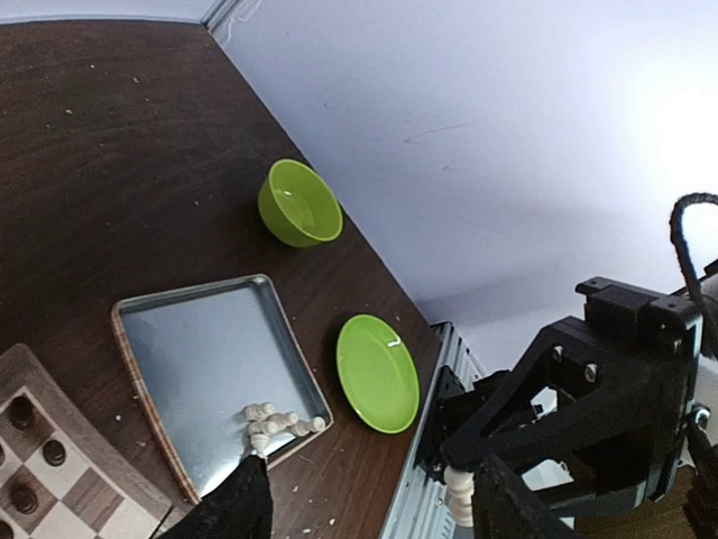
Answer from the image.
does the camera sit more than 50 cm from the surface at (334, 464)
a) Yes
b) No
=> b
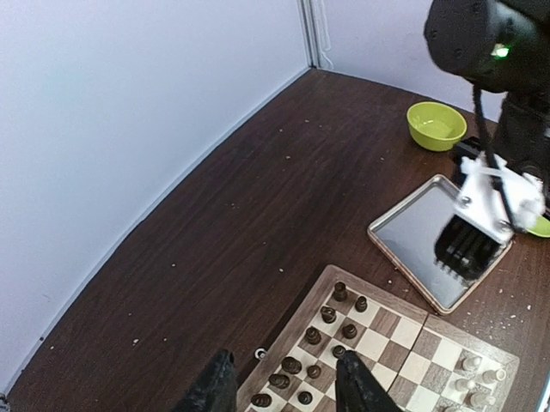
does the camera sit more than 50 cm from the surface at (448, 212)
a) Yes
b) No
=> b
